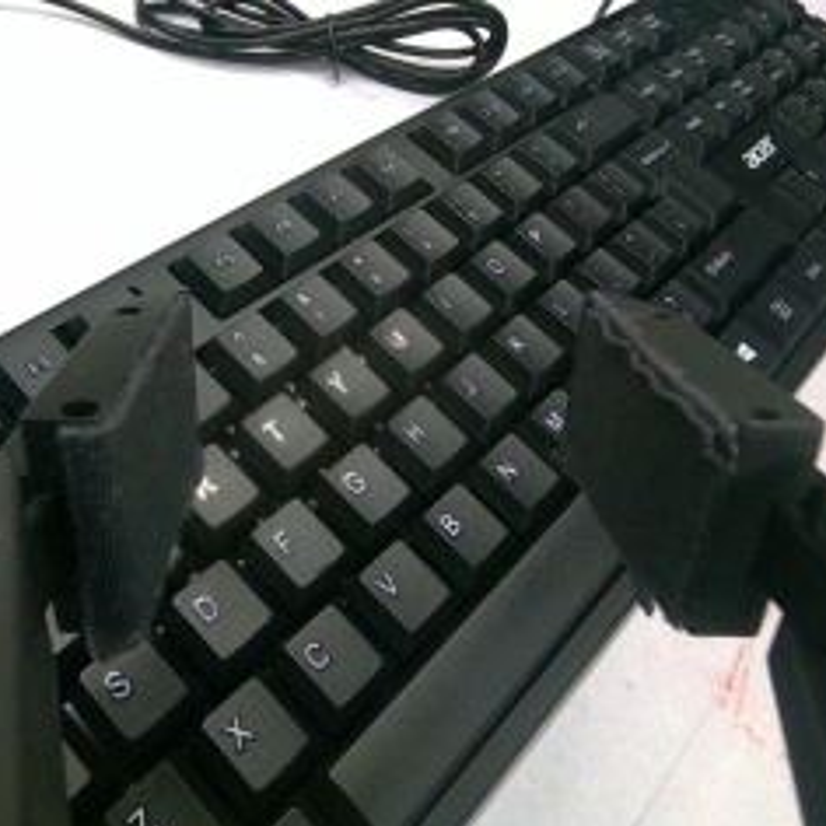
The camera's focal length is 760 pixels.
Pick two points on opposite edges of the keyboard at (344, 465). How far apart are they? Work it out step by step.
True size ≈ 13.3 cm
Endpoints: (212, 220), (506, 765)
Size in pixels = sqrt((506 - 212)^2 + (765 - 220)^2) = 619 px
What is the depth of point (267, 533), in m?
0.141
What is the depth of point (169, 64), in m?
0.241
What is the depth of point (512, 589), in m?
0.147
